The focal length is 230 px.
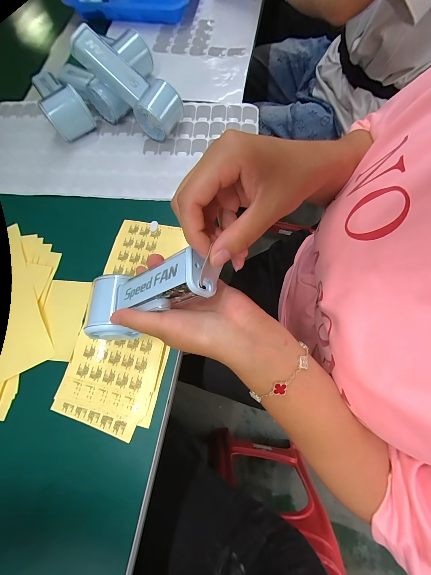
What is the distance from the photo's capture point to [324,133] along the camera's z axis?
56.7 cm

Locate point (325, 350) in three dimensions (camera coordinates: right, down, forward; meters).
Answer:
(0.105, 0.059, 0.214)

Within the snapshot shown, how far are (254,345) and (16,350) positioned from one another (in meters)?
0.309

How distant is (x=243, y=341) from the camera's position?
16.3 cm

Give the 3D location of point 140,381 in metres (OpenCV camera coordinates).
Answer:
(-0.089, 0.111, 0.267)

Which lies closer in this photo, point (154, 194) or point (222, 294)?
point (222, 294)

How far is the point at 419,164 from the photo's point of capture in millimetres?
159

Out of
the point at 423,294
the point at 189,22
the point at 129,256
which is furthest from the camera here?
the point at 189,22

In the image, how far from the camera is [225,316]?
172mm

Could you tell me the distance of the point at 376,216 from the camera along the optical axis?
0.582 ft

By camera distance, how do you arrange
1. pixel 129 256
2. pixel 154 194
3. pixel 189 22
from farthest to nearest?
pixel 189 22
pixel 154 194
pixel 129 256

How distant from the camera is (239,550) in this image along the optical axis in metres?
0.352

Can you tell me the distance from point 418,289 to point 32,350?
40.5cm

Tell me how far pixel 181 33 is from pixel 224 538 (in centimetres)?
91.5

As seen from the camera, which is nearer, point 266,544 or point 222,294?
point 222,294

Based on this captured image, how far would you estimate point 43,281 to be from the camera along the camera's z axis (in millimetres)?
312

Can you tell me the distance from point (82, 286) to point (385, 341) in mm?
343

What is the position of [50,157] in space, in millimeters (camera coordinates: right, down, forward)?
(-272, -214, 372)

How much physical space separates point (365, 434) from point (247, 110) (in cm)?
47.3

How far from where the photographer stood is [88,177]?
0.361m

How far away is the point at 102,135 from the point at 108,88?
0.230 feet

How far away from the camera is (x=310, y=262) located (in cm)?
35.4

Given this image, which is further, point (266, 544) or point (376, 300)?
point (266, 544)
